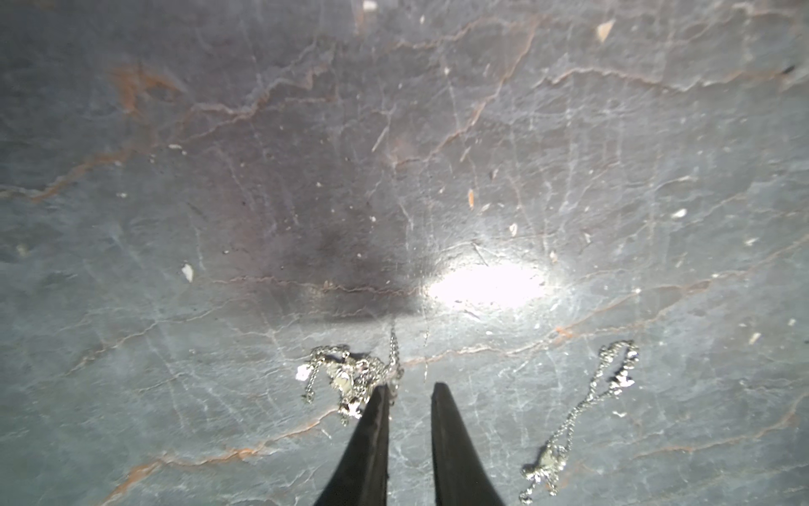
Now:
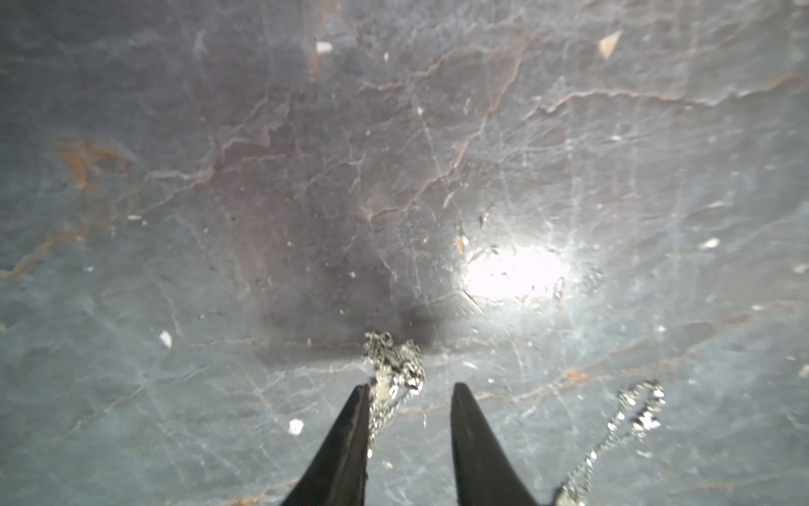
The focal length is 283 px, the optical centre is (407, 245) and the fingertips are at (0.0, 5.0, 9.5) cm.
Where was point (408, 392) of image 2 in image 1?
[414, 341]
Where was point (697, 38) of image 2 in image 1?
[673, 32]
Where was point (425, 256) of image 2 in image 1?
[440, 206]
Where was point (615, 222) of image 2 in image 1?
[603, 188]
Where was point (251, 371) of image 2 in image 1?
[267, 311]
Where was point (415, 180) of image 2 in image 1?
[437, 133]
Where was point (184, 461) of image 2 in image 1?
[187, 406]
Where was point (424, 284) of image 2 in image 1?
[437, 234]
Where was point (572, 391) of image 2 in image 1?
[559, 348]
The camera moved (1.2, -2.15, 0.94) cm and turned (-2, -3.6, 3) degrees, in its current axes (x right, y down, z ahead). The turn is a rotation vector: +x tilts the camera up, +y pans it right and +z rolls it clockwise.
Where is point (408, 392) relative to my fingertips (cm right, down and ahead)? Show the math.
Match in image 1: (414, 341)
Lens distortion: small
With the camera's turn undone = (414, 341) rotated by (2, 3.6, -3) degrees = (436, 330)
Disparity in y = 330 - 392 = -62 px
Pixels from centre = 330 - 245 = 85 px
Depth = (focal length × move down - pixels from centre × move ahead) / disparity = (283 × (-2.15) - 85 × 0.94) / (-62) = (-608.45 - 79.9) / (-62) = -688.35 / (-62) = 11.1 cm
Right of the camera ≈ 0.0 cm
Down from the camera ≈ 5.4 cm
Offset = (right, down, depth) - fingertips = (0.0, 5.4, 11.1) - (0.0, 5.0, 9.5) = (0.0, 0.4, 1.6) cm
Between the fingers? maybe
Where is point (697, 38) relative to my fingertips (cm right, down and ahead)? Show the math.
Match in image 1: (673, 32)
Lens distortion: small, but non-square pixels can throw off triangulation
Depth ≈ 7.7 cm
Right of the camera ≈ 7.9 cm
Down from the camera ≈ -5.3 cm
Offset = (right, down, depth) - fingertips = (7.9, -5.3, 7.7) - (0.0, 5.0, 9.5) = (7.9, -10.3, -1.8) cm
Between the fingers? no
